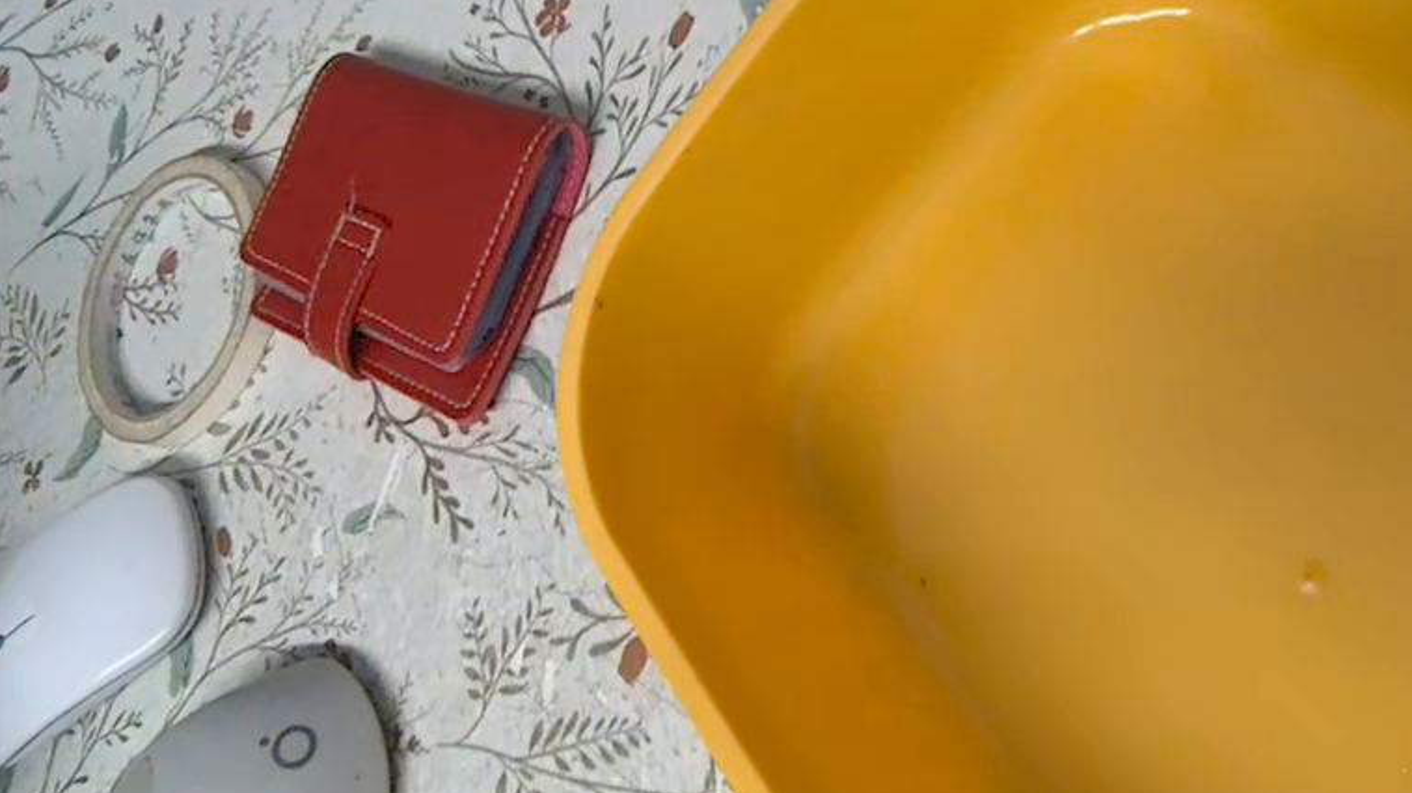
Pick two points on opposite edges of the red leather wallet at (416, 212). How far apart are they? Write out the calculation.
Physical size: about 8.0 cm
Edges: (347, 371), (469, 93)
Apparent size = sqrt((469 - 347)^2 + (371 - 93)^2) = 304 px
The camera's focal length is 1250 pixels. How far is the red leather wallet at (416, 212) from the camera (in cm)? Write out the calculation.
Distance = focal length * physical size / apparent size = 1250 * 8.0 / 304 = 32.9 cm
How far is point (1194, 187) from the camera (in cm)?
24.9
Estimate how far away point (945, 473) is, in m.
0.261
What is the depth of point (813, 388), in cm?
27.9
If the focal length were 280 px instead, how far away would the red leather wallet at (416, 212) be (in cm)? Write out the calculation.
Distance = focal length * physical size / apparent size = 280 * 8.0 / 304 = 7.4 cm
